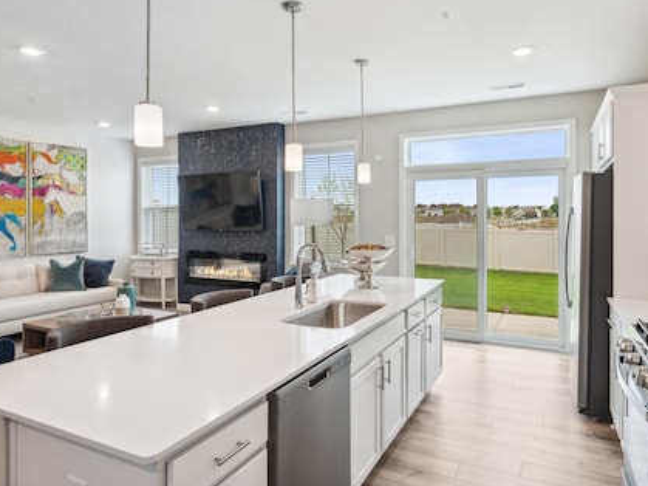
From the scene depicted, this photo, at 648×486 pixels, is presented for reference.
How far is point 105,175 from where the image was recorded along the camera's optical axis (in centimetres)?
725

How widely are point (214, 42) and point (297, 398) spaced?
8.93ft

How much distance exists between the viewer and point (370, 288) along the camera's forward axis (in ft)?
11.1

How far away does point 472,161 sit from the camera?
5.18 metres

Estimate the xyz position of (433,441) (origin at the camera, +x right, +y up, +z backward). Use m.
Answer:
(0.70, -1.25, -2.94)

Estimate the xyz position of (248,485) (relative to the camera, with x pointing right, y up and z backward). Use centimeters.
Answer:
(-23, -73, -143)

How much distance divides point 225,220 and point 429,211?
2.88 metres

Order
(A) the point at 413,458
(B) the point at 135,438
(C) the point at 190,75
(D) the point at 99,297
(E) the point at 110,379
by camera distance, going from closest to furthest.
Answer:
(B) the point at 135,438
(E) the point at 110,379
(A) the point at 413,458
(C) the point at 190,75
(D) the point at 99,297

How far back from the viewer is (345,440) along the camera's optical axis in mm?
2011

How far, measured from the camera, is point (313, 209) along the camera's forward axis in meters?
3.15

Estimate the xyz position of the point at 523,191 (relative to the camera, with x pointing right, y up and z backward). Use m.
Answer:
(2.24, 0.59, -4.97)

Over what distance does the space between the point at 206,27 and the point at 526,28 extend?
2.20m

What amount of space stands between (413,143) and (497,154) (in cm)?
103

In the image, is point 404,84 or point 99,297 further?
point 99,297

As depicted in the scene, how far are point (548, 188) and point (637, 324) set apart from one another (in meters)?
2.96

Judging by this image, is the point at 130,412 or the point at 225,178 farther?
the point at 225,178

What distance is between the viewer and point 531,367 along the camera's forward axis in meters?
4.31

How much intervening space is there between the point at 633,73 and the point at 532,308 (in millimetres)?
2620

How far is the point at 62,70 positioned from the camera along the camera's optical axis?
155 inches

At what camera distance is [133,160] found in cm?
772

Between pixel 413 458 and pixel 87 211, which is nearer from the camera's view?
pixel 413 458

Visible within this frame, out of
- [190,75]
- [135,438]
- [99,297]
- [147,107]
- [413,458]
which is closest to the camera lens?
[135,438]

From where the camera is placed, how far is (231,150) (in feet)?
21.2
